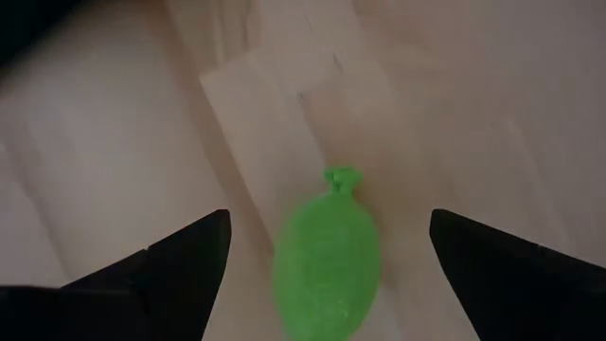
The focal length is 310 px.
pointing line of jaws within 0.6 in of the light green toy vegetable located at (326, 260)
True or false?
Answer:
False.
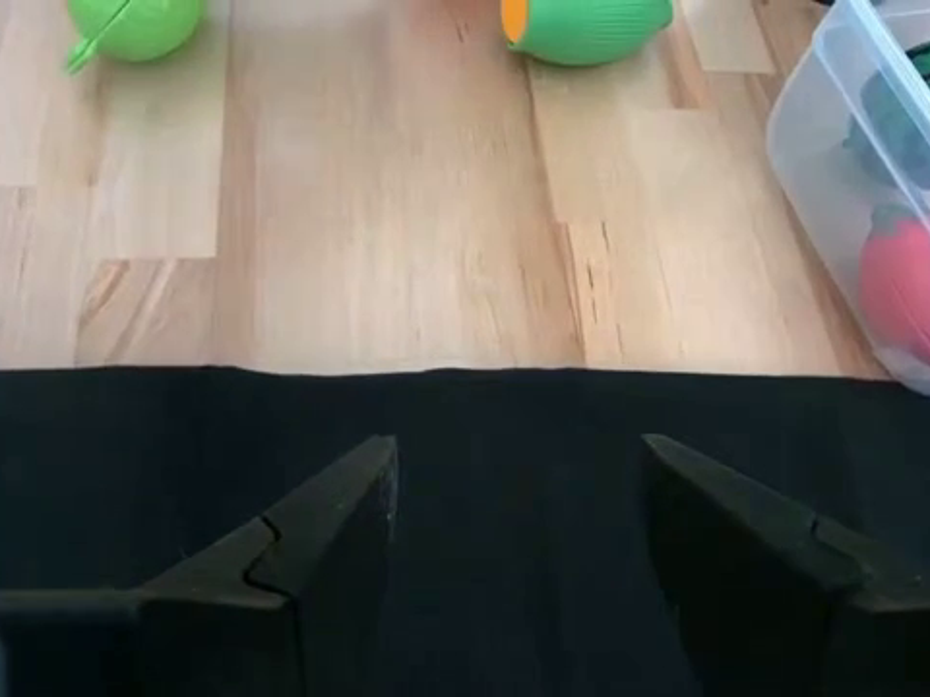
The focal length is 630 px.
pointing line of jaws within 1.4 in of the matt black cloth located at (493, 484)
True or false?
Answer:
False.
